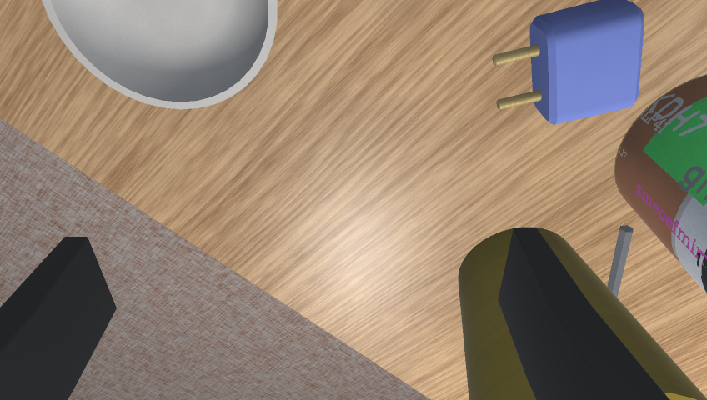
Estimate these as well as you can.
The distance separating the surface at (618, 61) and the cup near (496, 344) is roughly 12 cm.
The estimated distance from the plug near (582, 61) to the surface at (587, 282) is 9 cm.
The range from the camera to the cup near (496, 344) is 20 cm.
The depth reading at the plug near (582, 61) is 18 cm.
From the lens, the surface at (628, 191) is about 22 cm away.
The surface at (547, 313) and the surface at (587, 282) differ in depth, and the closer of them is the surface at (547, 313).
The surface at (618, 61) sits 18 cm from the camera.
